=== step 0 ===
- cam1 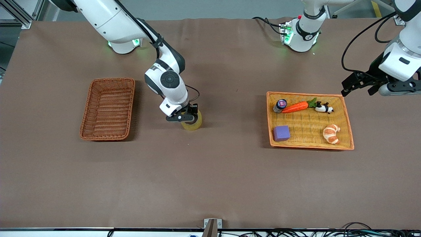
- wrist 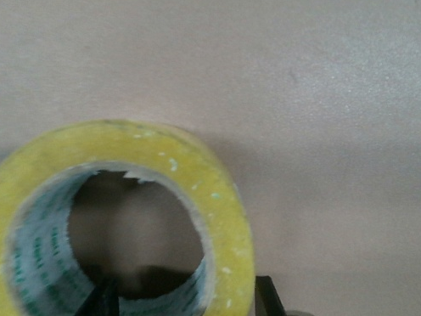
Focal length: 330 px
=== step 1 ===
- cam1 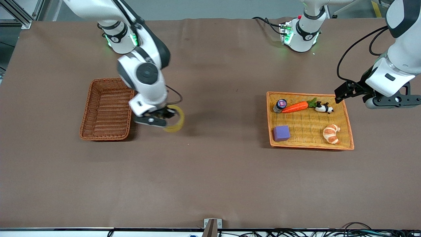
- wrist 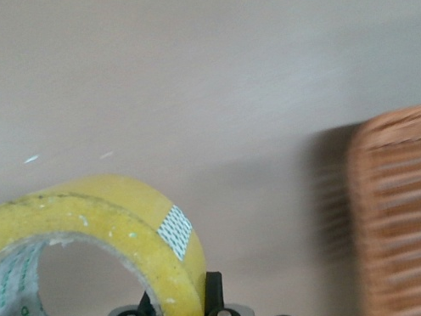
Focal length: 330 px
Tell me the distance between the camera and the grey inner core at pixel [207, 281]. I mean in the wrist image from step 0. 5 in
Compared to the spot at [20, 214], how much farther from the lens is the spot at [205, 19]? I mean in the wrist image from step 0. 1 in
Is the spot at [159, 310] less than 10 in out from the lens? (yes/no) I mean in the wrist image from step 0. yes
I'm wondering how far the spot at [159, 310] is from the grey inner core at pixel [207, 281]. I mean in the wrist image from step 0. 2 in
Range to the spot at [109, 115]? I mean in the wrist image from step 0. 6 in
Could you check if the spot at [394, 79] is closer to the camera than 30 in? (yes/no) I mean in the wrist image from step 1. yes
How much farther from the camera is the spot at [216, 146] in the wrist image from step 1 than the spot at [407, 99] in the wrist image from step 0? 7 in
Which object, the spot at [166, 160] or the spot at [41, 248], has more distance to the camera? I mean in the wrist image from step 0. the spot at [41, 248]
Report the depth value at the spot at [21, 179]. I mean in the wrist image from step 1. 12 in
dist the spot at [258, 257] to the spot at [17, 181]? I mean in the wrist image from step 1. 9 in
